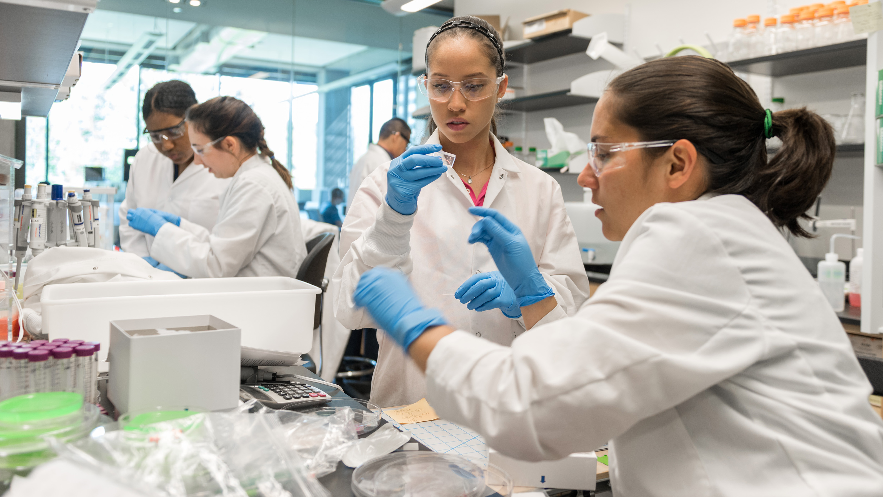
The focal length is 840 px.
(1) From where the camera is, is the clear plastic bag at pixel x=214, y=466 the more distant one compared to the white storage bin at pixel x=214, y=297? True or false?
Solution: false
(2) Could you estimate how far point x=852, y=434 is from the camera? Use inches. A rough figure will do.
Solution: I'd say 31in.
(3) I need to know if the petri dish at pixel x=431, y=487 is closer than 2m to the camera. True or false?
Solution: true
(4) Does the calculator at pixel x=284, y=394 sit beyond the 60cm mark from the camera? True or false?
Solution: true
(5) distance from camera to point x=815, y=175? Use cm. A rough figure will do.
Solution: Approximately 96cm.
